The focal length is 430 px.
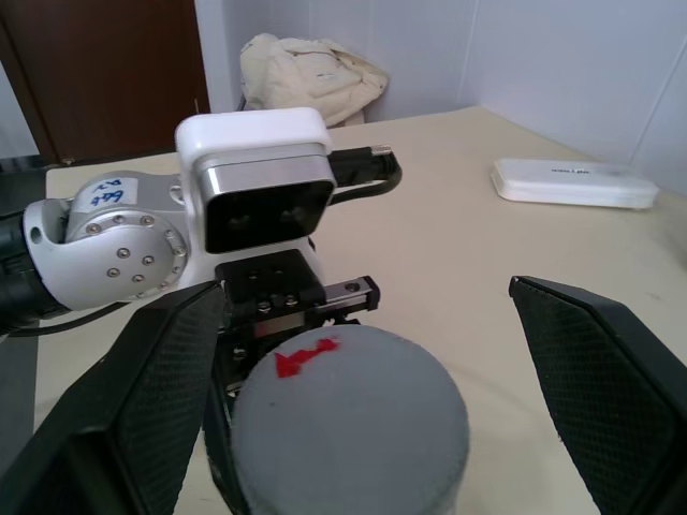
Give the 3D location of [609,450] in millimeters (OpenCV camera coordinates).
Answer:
(45, 31, 68)

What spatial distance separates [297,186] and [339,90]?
105.2 cm

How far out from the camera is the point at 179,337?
0.246ft

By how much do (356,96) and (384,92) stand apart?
0.076 m

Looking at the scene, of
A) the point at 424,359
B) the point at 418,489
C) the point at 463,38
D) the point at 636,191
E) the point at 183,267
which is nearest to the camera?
the point at 418,489

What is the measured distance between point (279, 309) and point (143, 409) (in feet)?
0.322

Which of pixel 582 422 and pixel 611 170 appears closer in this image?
pixel 582 422

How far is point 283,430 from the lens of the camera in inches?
3.24

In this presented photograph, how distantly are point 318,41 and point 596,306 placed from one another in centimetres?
128.2

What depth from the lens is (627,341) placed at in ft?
0.219

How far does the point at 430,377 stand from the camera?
0.298ft

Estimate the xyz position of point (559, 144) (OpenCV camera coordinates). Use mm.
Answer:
(397, -199, 738)

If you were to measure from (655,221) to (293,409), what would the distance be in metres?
0.632

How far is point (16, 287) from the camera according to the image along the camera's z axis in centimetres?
21.2

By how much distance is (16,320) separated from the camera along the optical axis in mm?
221

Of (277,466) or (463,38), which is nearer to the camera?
(277,466)

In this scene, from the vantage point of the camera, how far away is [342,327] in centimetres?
10.2

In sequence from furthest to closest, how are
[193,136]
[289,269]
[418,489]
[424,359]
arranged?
[289,269]
[193,136]
[424,359]
[418,489]

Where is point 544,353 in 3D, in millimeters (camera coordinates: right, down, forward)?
(44, 20, 89)

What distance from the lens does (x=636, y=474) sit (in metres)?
0.063

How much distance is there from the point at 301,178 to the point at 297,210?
18mm

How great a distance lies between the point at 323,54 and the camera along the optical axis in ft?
3.823

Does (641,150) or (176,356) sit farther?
(641,150)
